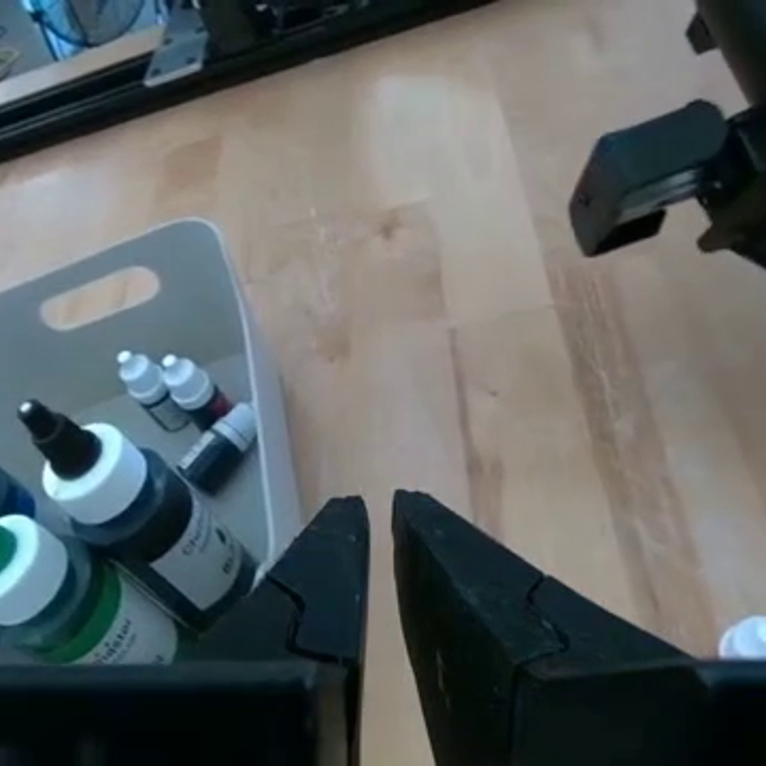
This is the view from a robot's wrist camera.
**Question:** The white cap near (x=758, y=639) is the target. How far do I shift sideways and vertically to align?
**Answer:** 9.9 cm to the right and 5.7 cm down to line up with the white cap near (x=758, y=639).

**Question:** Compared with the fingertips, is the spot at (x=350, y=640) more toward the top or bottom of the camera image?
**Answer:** The spot at (x=350, y=640) is nearer the bottom of the camera image than the fingertips.

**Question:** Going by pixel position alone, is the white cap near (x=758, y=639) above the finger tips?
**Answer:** No.

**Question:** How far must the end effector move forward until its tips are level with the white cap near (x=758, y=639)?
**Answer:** Approx. 3.8 cm.

